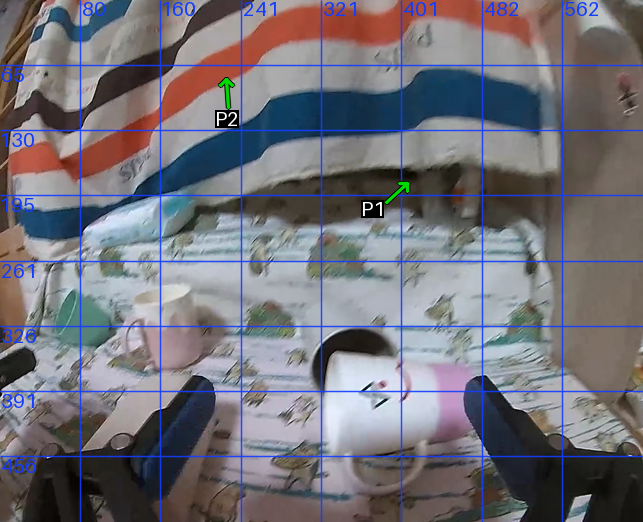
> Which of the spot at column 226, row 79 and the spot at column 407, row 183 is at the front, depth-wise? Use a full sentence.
Of the spot at column 226, row 79 and the spot at column 407, row 183, the camera is closer to the spot at column 226, row 79.
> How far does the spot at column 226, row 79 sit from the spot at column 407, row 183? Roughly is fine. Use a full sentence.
The distance from the spot at column 407, row 183 to the spot at column 226, row 79 is 0.35 metres.
